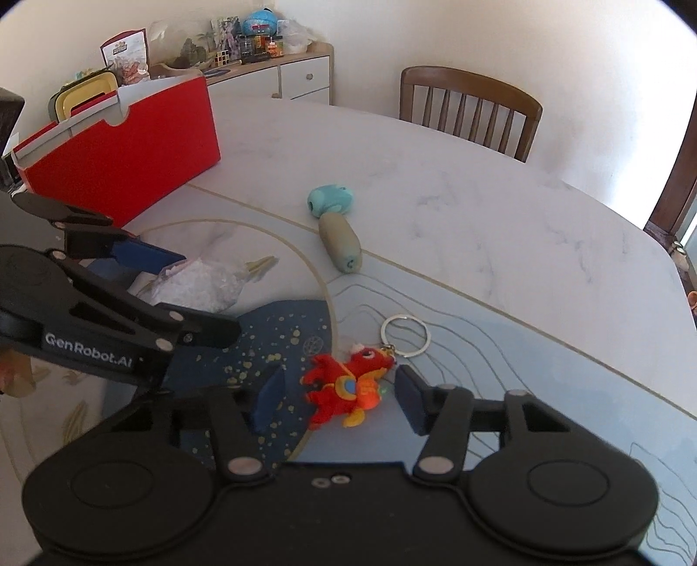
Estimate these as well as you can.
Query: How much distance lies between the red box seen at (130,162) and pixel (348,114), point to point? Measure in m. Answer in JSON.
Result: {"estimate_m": 0.343}
